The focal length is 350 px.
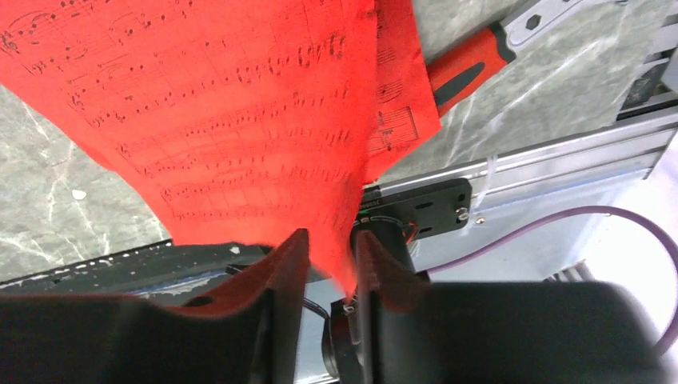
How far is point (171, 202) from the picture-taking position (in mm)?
251

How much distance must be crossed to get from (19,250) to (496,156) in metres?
0.41

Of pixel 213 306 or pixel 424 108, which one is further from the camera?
pixel 424 108

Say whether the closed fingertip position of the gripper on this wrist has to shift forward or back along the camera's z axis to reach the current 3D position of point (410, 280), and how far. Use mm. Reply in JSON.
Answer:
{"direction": "back", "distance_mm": 65}

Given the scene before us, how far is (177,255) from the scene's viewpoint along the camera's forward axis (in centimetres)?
32.1

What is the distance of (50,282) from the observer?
320 millimetres

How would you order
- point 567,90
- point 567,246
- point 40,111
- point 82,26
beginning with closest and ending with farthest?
point 82,26
point 40,111
point 567,90
point 567,246

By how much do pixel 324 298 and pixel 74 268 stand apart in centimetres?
25.8

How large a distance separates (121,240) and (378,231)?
8.72 inches

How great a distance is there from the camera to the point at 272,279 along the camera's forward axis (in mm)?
87

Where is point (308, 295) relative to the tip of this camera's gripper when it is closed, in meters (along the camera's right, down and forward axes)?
(-0.039, 0.109, 0.271)

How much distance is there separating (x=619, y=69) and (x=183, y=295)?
1.439 ft

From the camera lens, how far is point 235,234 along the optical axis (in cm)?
27.3

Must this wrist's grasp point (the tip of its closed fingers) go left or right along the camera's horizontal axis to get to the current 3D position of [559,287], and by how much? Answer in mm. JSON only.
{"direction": "right", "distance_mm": 27}

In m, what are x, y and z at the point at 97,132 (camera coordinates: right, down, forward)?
(-0.151, -0.035, 0.209)

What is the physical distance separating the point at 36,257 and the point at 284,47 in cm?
28.9

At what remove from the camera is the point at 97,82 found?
19.0cm

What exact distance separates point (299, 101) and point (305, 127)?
1.8 cm

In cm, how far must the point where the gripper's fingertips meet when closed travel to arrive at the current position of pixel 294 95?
9.5

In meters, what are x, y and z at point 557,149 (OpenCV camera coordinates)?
(0.187, -0.036, 0.304)

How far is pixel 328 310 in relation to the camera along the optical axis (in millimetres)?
451

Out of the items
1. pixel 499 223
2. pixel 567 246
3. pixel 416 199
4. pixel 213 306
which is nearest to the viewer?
pixel 213 306

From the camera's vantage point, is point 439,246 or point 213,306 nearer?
point 213,306

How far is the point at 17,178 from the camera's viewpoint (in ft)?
0.76

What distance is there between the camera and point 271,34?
0.18 meters

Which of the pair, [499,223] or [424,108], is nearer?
[424,108]

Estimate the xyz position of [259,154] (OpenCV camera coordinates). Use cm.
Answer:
(-5.7, -2.4, 23.0)
